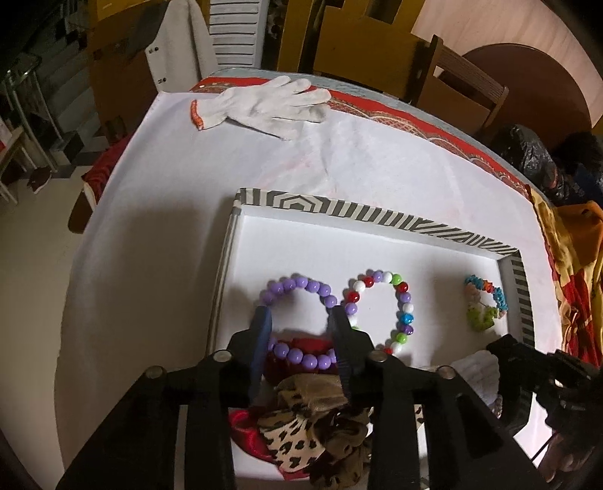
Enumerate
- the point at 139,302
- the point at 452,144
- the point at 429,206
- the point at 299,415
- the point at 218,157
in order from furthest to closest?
the point at 452,144 > the point at 429,206 > the point at 218,157 > the point at 139,302 > the point at 299,415

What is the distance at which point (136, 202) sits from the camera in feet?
0.578

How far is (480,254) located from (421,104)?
0.655 meters

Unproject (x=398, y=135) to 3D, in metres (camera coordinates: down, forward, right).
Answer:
(-0.174, 0.290, 0.143)

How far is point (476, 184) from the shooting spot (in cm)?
29.3

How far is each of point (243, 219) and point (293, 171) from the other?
76 mm

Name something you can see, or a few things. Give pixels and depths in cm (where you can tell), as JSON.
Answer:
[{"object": "multicoloured bead bracelet", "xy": [381, 308]}, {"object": "white glove", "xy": [263, 105], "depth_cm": 24.8}, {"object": "purple bead bracelet", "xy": [301, 294]}, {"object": "white cloth", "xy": [150, 225], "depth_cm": 17.0}, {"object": "floral bracelet", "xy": [486, 301]}, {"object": "striped-rim tray", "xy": [377, 216], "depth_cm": 17.7}]

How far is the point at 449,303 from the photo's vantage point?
7.43 inches

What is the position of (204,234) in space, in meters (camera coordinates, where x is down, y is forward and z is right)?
(-0.015, 0.176, -0.079)

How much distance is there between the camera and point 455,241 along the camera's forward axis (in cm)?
19.7

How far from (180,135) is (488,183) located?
491mm

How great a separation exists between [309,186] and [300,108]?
13.3cm

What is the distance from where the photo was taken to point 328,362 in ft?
0.429

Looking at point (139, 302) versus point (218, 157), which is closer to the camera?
point (139, 302)

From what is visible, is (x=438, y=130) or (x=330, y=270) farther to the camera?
(x=438, y=130)

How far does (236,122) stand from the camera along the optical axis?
238mm

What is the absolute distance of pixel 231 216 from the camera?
0.477 feet

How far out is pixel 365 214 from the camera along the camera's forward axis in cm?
17.6
